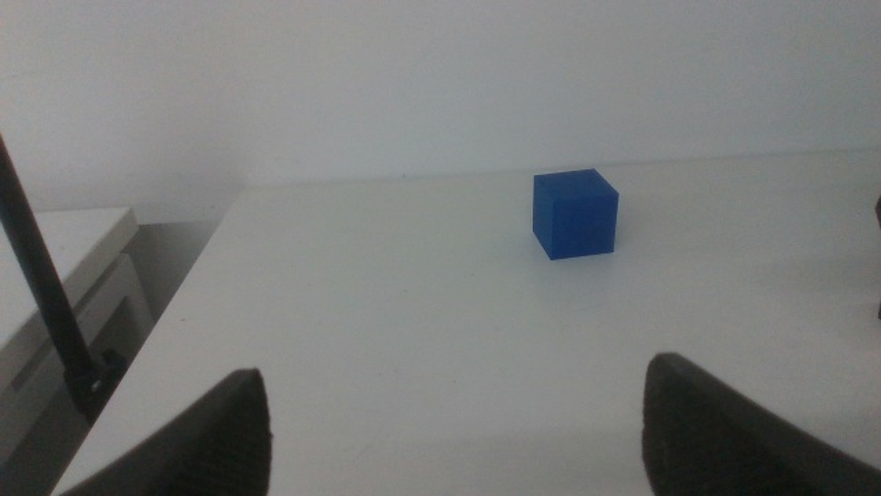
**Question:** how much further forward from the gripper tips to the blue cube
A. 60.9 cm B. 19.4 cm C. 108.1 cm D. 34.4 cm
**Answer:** D. 34.4 cm

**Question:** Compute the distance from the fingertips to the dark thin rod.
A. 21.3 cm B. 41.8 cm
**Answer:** B. 41.8 cm

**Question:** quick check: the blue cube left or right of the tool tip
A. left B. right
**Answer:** B. right

